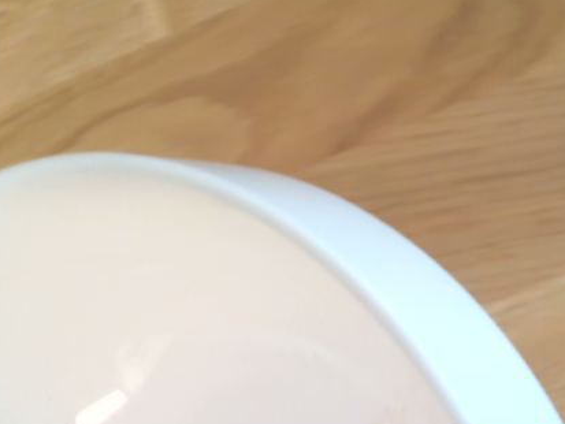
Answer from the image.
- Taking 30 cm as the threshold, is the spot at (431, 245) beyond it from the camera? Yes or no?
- No
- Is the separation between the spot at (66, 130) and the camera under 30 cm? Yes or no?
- Yes
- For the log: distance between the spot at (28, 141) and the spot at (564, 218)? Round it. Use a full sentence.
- Going straight from the spot at (28, 141) to the spot at (564, 218) covers 14 cm.
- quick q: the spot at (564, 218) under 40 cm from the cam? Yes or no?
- Yes
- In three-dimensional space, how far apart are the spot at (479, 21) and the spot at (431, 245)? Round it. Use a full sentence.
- The direct distance between the spot at (479, 21) and the spot at (431, 245) works out to 6 cm.
